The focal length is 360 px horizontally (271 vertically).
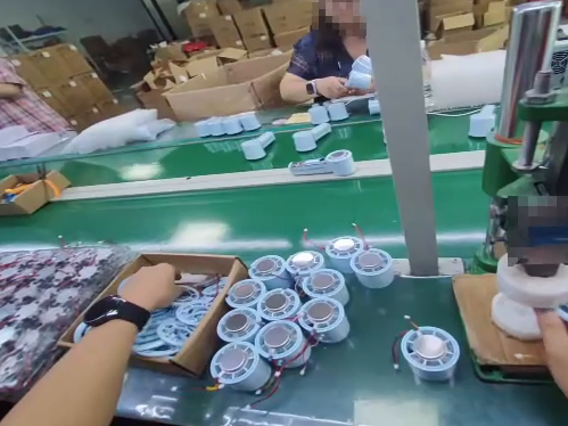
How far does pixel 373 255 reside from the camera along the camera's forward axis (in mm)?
488

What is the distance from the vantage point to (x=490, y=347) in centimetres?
36.5

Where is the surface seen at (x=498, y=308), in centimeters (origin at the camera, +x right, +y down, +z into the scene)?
(23.5, 13.7, 37.8)

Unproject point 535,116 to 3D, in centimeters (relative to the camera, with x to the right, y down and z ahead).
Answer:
(13.6, -6.9, 17.9)

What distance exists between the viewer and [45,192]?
3.764ft

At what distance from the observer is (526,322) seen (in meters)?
0.358

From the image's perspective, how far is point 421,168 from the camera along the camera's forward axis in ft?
1.094

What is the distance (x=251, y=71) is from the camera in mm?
1778

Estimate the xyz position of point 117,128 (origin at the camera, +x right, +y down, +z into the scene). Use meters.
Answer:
(-0.656, -0.452, 1.477)

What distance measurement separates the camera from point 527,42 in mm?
227

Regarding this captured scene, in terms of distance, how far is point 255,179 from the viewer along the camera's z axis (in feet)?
3.005

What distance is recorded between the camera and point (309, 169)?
2.670ft
